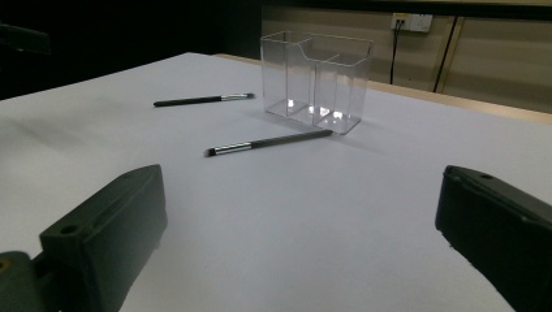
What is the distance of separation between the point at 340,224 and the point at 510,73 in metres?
1.404

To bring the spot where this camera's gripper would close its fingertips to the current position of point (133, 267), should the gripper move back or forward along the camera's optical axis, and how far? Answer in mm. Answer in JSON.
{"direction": "back", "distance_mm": 42}

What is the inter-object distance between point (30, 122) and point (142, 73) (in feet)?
0.756

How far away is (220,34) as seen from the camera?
122.5 cm

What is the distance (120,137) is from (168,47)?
0.779 m

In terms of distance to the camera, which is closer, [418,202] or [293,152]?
[418,202]

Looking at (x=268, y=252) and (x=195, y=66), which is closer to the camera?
(x=268, y=252)

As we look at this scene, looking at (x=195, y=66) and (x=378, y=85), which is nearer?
(x=378, y=85)

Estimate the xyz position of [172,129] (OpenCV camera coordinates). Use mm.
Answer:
(-135, -34, 370)

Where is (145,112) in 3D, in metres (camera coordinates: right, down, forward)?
(-0.192, -0.063, 0.416)

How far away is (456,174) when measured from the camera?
3.03 inches

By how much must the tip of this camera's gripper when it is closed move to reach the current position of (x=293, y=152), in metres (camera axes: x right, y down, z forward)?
(0.011, -0.009, 0.204)

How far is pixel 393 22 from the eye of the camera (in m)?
1.343

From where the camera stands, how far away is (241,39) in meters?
1.353

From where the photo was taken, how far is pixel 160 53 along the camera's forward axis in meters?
0.996

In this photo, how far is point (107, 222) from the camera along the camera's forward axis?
0.198 feet

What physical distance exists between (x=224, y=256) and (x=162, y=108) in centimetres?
29.7

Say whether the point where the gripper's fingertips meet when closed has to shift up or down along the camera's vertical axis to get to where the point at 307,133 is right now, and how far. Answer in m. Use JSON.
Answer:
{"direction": "up", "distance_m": 0.033}

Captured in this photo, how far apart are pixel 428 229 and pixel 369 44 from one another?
0.702 feet

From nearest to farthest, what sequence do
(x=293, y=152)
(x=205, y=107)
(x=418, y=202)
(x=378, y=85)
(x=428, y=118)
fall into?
(x=418, y=202)
(x=293, y=152)
(x=428, y=118)
(x=205, y=107)
(x=378, y=85)

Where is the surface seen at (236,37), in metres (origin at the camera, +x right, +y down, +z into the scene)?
(-0.183, -0.553, 1.318)

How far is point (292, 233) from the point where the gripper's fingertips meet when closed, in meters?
0.122

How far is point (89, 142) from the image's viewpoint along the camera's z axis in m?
0.347

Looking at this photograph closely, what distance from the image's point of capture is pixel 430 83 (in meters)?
1.398

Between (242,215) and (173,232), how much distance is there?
0.056 m

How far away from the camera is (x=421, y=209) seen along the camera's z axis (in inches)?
9.35

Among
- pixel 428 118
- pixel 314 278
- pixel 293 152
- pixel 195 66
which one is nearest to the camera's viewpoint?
pixel 314 278
